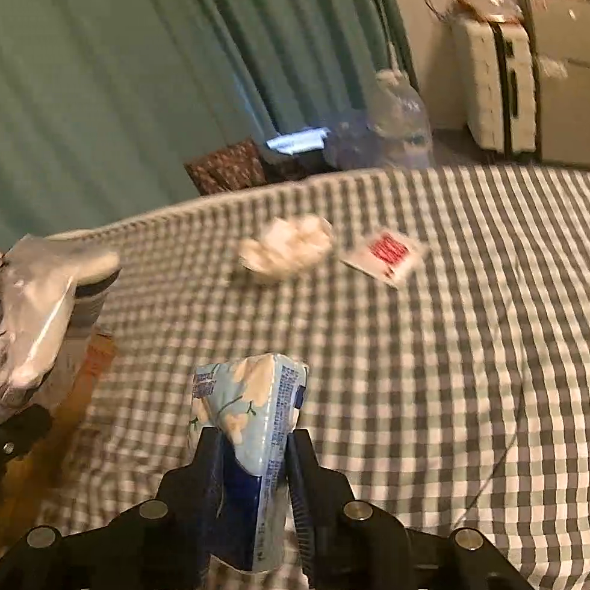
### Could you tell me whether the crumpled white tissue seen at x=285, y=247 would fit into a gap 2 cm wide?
No.

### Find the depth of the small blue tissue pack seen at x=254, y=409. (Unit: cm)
About 11 cm.

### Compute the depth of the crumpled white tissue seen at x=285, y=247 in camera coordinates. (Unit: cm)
About 31 cm.

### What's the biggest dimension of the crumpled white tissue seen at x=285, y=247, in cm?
About 9 cm.

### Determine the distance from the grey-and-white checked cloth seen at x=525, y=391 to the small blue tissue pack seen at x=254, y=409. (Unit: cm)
About 19 cm.

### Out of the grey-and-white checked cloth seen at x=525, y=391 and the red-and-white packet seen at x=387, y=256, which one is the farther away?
The red-and-white packet.

